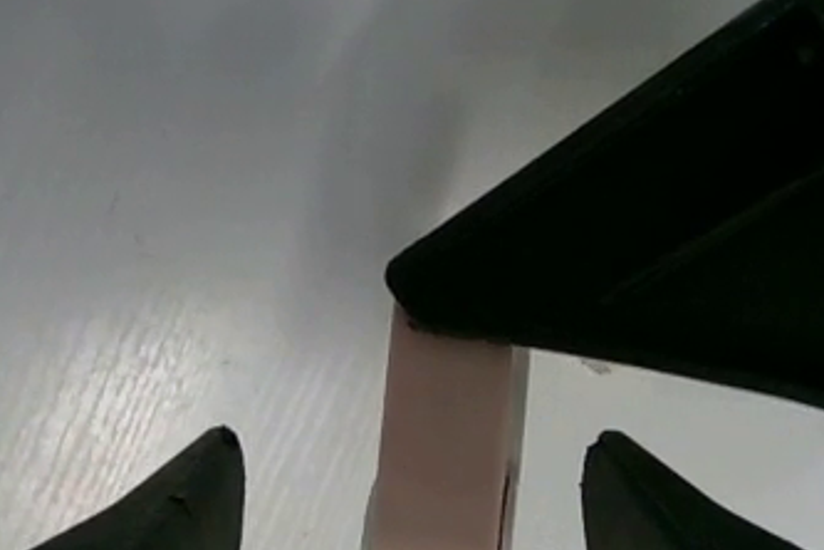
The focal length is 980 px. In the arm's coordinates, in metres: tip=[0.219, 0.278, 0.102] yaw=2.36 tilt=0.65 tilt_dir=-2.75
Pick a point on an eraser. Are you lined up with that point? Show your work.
Eraser: pixel (446, 471)
Going straight down, the gripper lands at: (382, 408)
Offset right in the picture ≈ 0.010 m
Offset up in the picture ≈ -0.010 m
Picture right, in the arm's axes = (cos(yaw), sin(yaw)) = (cos(2.36), sin(2.36)) = (-0.710, 0.704)
Picture up, in the arm's axes = (-sin(yaw), cos(yaw)) = (-0.704, -0.710)
Move = offset right × picture right + offset up × picture up = 0.010 × (-0.710, 0.704) + (-0.010) × (-0.704, -0.710) = (0.000, 0.014) m
Goal = tip + move = (0.219, 0.278) + (0.000, 0.014) = (0.219, 0.292) m
Length of the move = √(0.000² + 0.014²) = 0.014 m
Lined up (within 0.02 m)? 0.014 < 0.02, so yes
